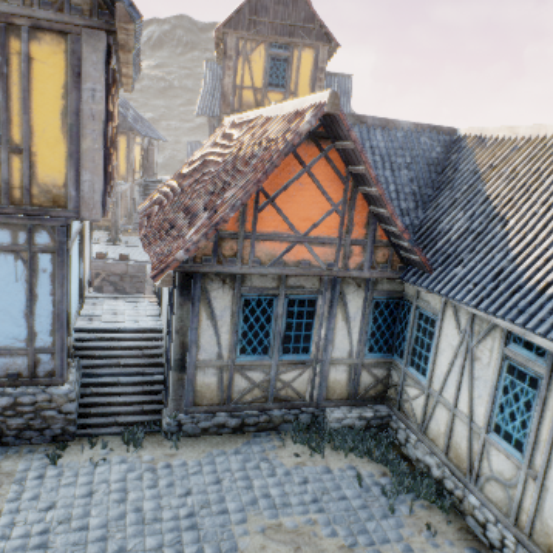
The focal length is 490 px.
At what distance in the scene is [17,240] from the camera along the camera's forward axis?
8139mm

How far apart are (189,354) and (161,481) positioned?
2.20 metres

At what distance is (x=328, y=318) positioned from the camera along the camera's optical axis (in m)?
9.81

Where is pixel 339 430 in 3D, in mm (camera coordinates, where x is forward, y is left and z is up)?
(9917, -1261, -3072)

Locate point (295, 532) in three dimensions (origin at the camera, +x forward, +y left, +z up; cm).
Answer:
(734, -29, -377)

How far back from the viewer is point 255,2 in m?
19.3

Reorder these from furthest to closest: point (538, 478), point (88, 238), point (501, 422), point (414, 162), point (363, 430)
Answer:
point (88, 238) > point (414, 162) > point (363, 430) > point (501, 422) > point (538, 478)

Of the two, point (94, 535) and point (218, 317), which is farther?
point (218, 317)

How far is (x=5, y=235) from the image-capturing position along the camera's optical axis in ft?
26.5

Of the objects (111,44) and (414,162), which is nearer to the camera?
(111,44)

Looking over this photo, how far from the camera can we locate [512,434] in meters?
7.24

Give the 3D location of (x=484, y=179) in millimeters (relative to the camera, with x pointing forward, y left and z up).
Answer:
(9729, -4122, 1917)

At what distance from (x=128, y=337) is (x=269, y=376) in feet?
10.4

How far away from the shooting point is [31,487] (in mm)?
7724

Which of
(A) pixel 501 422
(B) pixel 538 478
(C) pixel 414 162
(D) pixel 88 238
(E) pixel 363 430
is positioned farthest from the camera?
(D) pixel 88 238

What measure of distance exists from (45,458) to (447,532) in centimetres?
666

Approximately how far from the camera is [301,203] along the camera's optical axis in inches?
337

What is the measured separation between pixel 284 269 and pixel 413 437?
416 centimetres

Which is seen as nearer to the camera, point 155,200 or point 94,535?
point 94,535

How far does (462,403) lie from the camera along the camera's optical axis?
832cm

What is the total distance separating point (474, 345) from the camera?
8.02 metres

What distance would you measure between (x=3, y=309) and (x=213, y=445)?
4.39 meters

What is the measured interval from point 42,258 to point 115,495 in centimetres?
400
